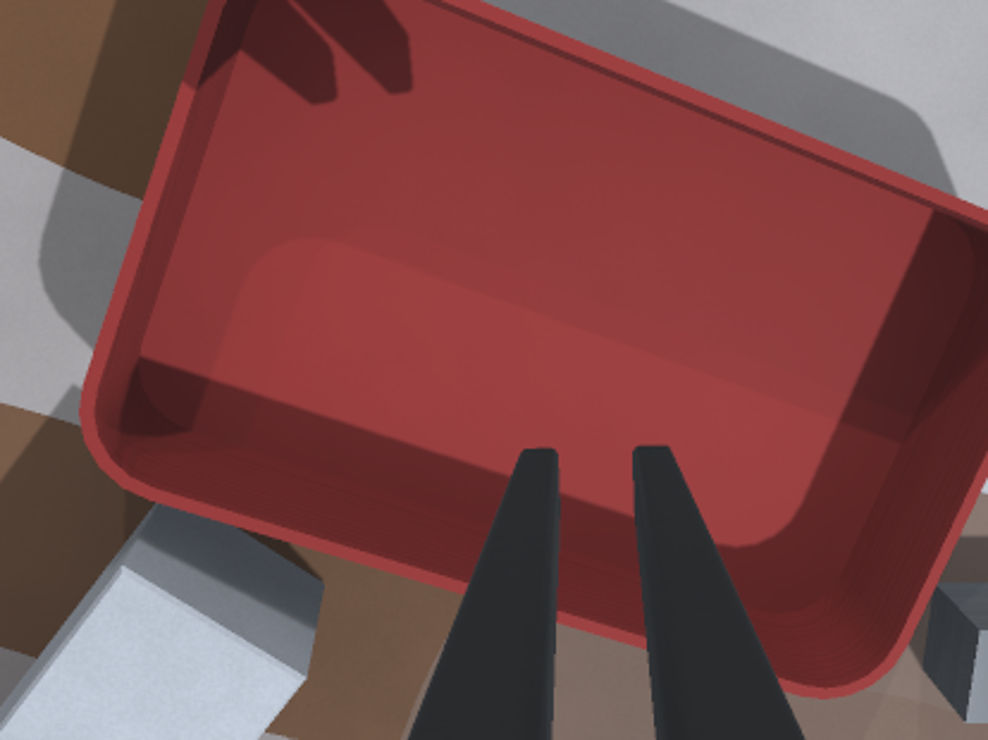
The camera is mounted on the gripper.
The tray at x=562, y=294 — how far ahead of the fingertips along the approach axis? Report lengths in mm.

Approximately 81 millimeters.

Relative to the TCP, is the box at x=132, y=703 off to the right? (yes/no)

No.

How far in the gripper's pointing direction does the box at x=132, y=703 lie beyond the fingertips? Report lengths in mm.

Approximately 32 millimeters.

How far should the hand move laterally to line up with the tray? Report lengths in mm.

6 millimeters to the left.

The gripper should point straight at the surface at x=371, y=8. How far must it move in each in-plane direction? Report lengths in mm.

41 millimeters to the left; 58 millimeters up.

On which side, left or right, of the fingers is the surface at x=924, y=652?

Right.

